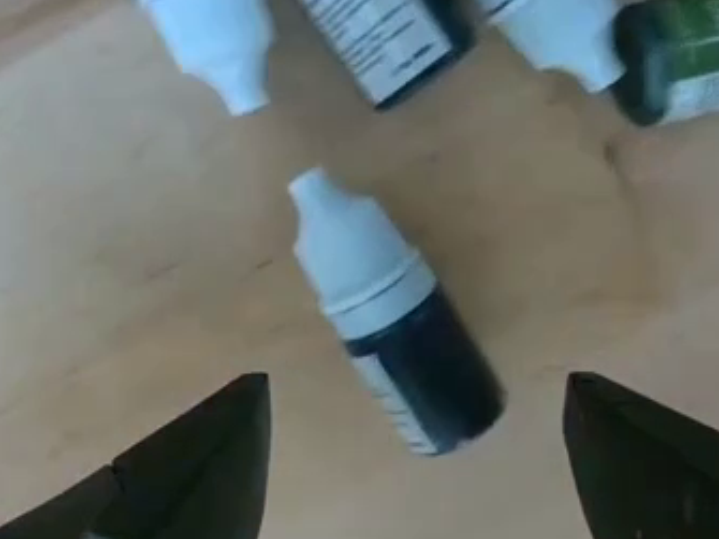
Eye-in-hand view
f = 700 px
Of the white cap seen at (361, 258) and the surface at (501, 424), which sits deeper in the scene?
The surface at (501, 424)
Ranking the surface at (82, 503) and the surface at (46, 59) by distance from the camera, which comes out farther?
The surface at (46, 59)
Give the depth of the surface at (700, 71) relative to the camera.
10.2 cm
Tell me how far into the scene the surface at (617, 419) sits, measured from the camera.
9.7 cm
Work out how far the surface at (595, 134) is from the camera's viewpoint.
12.0 cm
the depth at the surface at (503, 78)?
11.7 cm
